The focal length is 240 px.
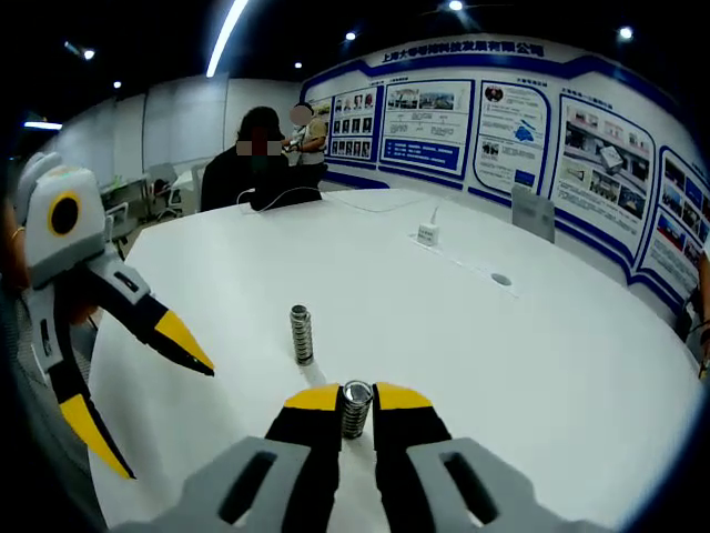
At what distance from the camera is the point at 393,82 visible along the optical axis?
2107mm

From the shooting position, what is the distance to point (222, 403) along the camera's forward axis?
0.460 feet

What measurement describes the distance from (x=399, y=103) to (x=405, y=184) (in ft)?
3.387

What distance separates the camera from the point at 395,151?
2.521m

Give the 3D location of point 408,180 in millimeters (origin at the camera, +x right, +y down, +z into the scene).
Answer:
(580, -1103, 2535)

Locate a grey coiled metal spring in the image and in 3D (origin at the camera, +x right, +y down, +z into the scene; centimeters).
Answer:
(355, 412), at (-0.2, 7.7, 11.4)

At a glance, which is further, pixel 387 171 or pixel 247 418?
pixel 387 171

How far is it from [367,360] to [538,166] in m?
2.103

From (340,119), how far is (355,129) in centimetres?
44.8

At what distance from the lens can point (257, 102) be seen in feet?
10.837

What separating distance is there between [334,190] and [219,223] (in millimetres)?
3535

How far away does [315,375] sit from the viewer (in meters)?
0.181

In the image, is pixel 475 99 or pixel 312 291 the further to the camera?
pixel 475 99

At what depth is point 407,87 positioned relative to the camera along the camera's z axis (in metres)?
2.000

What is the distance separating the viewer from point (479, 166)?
1798 millimetres

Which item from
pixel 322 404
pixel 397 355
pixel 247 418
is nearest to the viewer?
pixel 322 404

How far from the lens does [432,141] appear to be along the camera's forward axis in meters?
2.091

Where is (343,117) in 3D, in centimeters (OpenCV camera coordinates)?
(-24.3, -240.9, 298.1)
